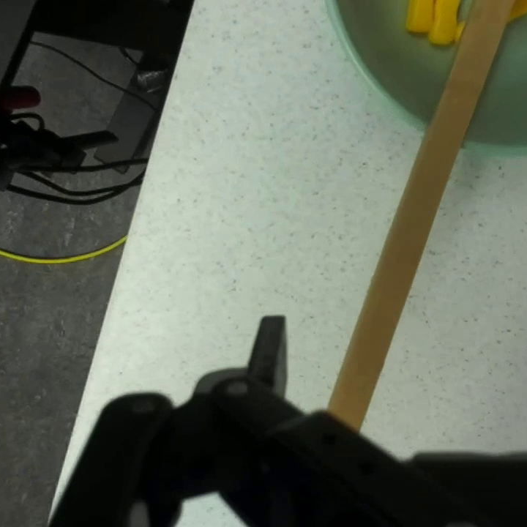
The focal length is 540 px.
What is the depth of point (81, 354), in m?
1.40
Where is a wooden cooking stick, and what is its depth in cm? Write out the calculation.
Location: (389, 288)
Edge pixels: (399, 202), (435, 215)
Apparent size = √((435 − 399)² + (215 − 202)²) = 38 px
Actual size ≈ 1.5 cm
Distance = focal length × actual size ÷ apparent size = 540 × 1.5 ÷ 38 = 21.3 cm
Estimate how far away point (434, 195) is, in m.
0.22
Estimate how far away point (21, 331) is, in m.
1.39
